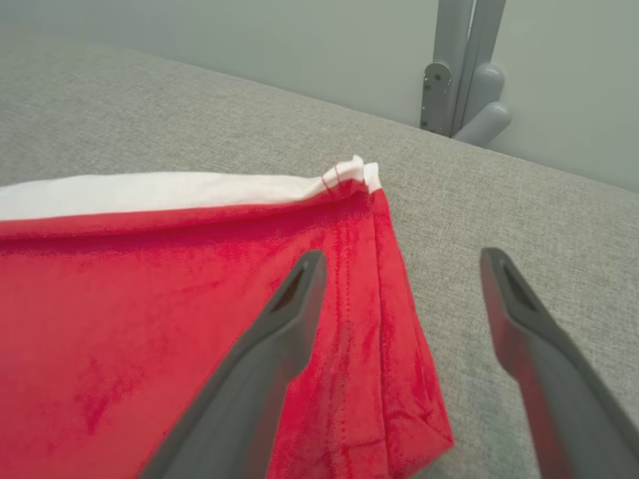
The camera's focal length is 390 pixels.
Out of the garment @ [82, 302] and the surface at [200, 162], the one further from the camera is the surface at [200, 162].
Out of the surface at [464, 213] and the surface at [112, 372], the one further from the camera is the surface at [464, 213].
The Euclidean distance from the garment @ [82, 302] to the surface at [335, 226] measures 0.101 metres.
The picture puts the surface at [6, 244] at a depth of 0.183 metres.
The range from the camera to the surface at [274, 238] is 0.174 metres.
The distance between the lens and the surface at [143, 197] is 0.192 metres.
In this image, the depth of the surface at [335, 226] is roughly 0.173 metres.
